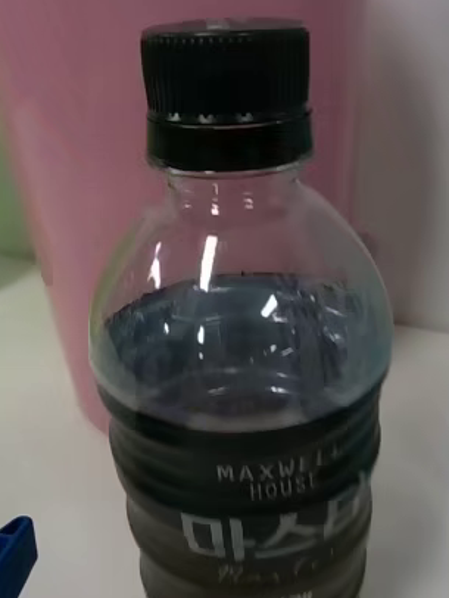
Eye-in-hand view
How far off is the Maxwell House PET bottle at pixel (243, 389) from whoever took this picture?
106 mm
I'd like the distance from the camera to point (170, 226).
115 mm
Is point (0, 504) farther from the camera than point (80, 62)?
Yep
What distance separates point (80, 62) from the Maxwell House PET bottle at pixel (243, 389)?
134 mm
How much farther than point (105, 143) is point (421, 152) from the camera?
116 mm
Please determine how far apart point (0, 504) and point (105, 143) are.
160 mm
